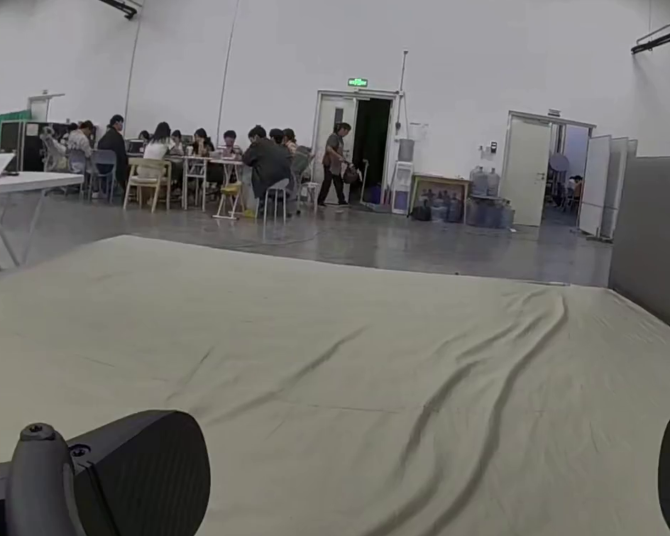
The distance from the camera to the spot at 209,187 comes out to 585 centimetres.
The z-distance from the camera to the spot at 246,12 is 697 centimetres.
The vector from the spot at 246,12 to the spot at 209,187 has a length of 397 centimetres.
